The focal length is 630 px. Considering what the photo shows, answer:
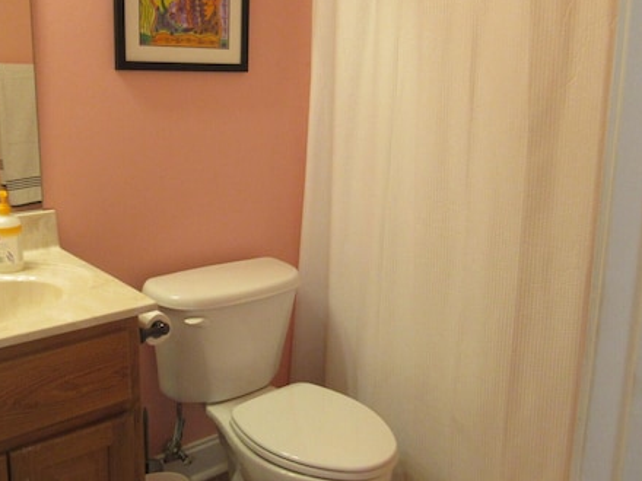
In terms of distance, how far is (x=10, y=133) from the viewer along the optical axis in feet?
5.12

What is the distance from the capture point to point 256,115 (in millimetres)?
2042

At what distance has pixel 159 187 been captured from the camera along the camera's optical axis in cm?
187

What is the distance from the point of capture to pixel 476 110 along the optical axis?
162 cm

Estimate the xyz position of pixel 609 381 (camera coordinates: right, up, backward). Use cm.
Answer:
(23, -11, -51)

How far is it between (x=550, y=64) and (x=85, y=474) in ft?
4.48

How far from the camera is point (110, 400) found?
4.34 feet

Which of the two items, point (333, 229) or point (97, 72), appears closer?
point (97, 72)

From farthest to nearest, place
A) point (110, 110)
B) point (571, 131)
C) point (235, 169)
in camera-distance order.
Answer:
point (235, 169) → point (110, 110) → point (571, 131)

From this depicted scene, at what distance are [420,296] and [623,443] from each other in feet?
4.40

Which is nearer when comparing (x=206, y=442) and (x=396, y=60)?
(x=396, y=60)

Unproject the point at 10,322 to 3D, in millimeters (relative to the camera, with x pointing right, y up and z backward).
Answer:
(-598, -158, -1201)

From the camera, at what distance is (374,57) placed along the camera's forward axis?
190cm

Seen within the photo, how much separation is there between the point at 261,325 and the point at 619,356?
1.45 metres

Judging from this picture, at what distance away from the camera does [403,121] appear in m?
1.81

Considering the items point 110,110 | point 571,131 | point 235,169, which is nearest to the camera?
point 571,131

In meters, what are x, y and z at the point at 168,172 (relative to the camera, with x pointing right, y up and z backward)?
(-0.46, 0.21, -1.88)

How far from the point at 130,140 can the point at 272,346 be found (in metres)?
0.75

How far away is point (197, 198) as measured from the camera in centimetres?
197

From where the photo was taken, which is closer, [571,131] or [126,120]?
[571,131]

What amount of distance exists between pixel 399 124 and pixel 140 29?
788 millimetres

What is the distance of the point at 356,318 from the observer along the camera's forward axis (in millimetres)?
2097

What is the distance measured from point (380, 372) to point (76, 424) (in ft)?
3.30
